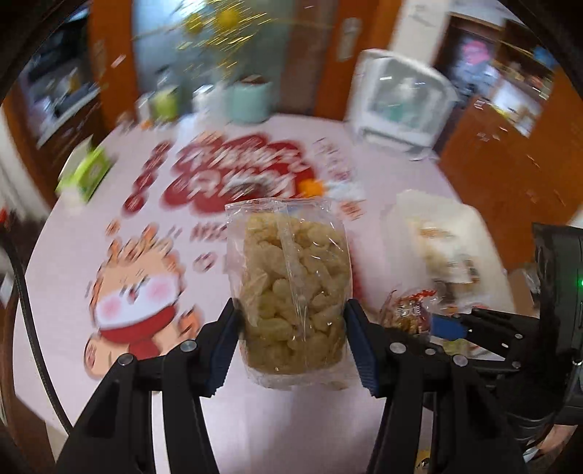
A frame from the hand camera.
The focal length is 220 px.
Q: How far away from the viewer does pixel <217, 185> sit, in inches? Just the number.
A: 16.3
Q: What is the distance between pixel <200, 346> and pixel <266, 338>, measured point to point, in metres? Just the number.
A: 0.033
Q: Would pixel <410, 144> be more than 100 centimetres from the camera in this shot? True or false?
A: false
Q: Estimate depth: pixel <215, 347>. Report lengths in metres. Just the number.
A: 0.077
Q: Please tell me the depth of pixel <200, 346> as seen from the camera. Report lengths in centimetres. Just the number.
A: 7.6
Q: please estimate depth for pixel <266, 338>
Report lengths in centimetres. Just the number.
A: 9.8
